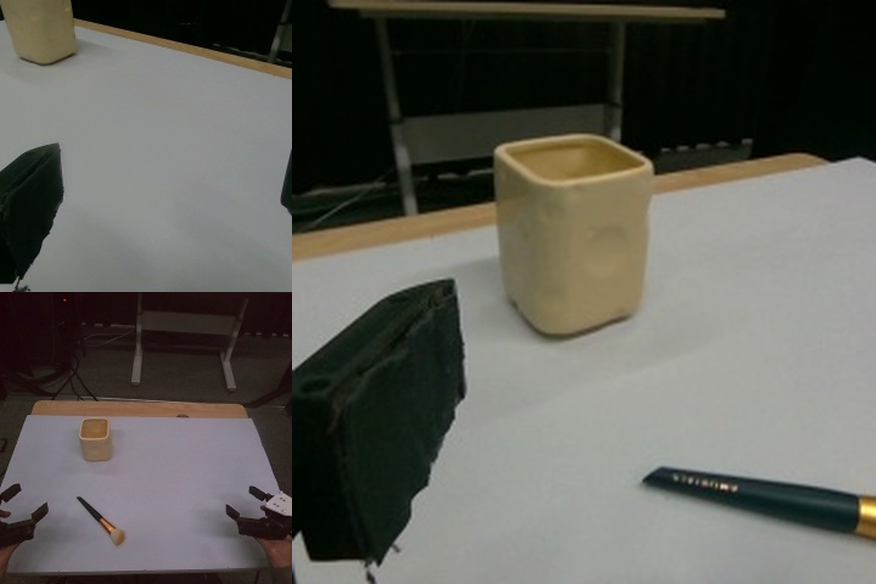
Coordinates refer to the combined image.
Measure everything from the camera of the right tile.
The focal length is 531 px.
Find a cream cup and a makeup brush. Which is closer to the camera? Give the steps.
Cream cup: at (572, 232), depth ≈ 30.8 cm
Makeup brush: at (836, 514), depth ≈ 23.8 cm
Compare the depths: 23.8 < 30.8
Answer: makeup brush
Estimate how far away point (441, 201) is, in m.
2.071
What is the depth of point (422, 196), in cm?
209.7
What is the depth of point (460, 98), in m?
1.859
